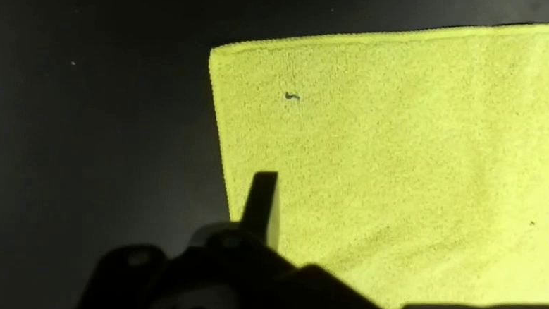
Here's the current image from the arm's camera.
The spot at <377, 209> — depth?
35.9 cm
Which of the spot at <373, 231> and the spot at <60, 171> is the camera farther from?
the spot at <373, 231>
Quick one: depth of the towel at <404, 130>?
33.8 cm
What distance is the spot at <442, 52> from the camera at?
32.0 cm
